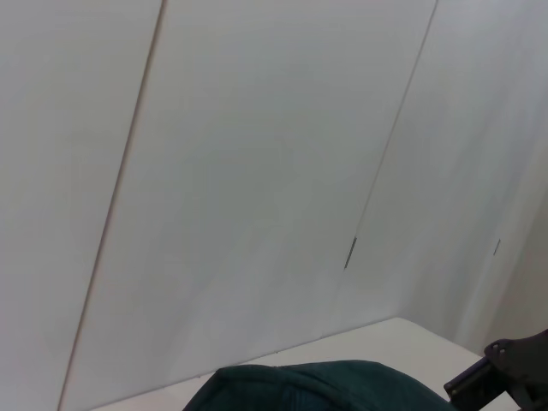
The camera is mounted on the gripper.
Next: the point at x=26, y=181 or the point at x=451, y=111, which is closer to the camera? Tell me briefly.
The point at x=26, y=181 is the nearer one.
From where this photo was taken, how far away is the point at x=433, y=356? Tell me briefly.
The depth is 0.770 meters.
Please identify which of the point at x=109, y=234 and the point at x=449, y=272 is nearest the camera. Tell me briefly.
Closer: the point at x=109, y=234
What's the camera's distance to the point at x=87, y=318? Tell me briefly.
Depth: 0.370 meters.
